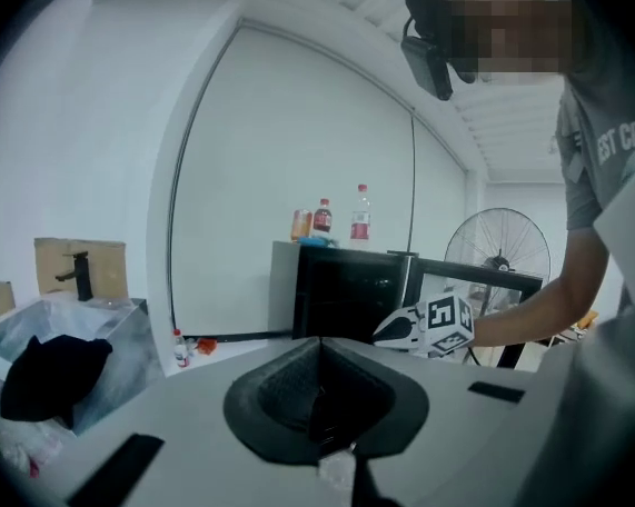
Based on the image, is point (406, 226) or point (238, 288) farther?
point (406, 226)

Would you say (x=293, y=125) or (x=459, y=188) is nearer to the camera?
(x=293, y=125)

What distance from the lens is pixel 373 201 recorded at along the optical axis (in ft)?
3.779

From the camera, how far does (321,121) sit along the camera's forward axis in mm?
907

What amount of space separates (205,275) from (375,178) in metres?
1.253

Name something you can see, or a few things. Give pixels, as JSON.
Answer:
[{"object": "fan", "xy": [496, 250]}]

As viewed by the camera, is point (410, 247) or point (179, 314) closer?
point (179, 314)

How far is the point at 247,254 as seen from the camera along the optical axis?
2.727 feet

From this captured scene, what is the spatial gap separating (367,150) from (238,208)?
0.970 meters

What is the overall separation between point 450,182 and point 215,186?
2575 mm

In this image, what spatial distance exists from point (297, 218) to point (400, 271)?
38.4cm

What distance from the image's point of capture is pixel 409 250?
4.679 ft

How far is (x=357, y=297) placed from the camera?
52.8 centimetres

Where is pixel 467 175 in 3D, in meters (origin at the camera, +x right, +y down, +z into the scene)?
(2.487, -1.322, 2.068)

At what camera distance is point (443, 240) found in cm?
175.5

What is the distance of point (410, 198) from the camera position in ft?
4.471

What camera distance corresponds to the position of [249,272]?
0.849 metres

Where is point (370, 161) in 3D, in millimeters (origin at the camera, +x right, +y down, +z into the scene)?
(388, -676, 1109)
